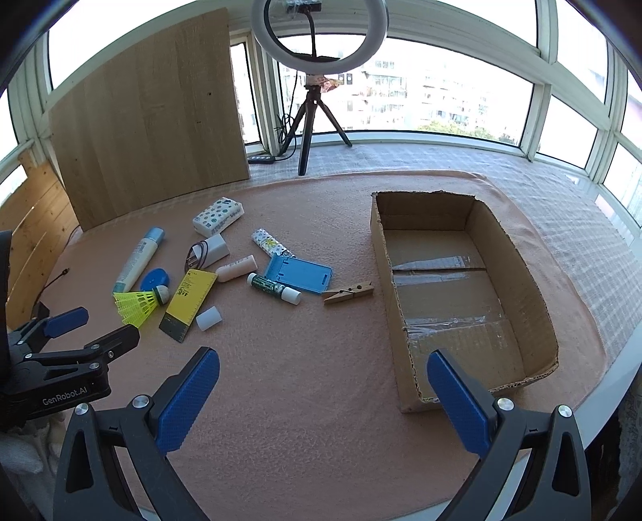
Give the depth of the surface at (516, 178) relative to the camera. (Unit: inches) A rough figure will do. 19 inches
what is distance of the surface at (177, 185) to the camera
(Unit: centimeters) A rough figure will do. 46 centimeters
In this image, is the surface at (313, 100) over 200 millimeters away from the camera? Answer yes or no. yes
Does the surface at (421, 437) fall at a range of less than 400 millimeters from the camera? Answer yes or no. yes
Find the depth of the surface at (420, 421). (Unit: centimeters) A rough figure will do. 19 centimeters
